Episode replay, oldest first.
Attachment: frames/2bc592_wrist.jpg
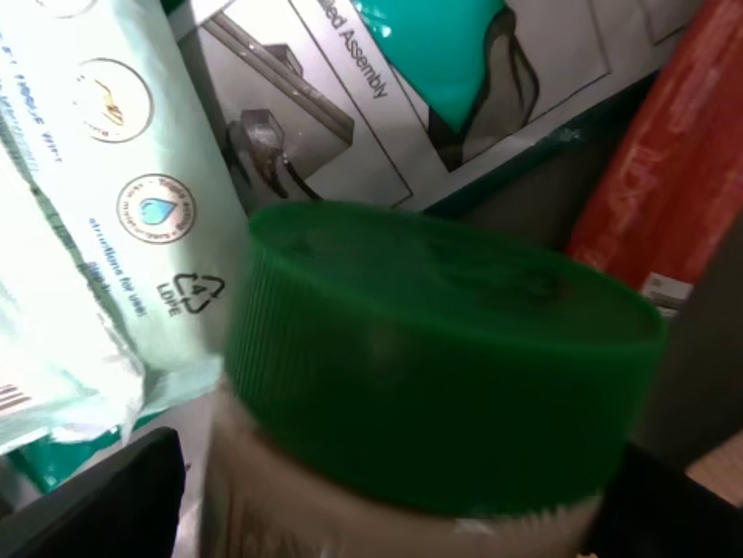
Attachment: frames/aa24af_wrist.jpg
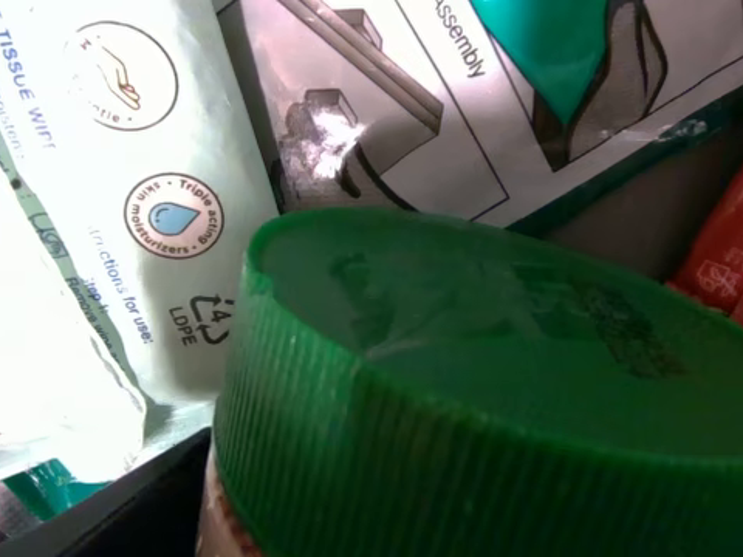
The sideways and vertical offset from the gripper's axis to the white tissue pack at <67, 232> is 47mm left and 49mm up.
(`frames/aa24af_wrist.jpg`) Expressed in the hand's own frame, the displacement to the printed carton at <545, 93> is 20mm right, 63mm up and 16mm forward.
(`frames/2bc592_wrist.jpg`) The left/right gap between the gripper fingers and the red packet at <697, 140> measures 63mm right.
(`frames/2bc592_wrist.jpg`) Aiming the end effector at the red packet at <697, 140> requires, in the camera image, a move up.
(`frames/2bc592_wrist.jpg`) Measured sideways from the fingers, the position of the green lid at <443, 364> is 9mm right.
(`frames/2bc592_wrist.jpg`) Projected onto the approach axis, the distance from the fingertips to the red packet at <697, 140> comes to 28mm.
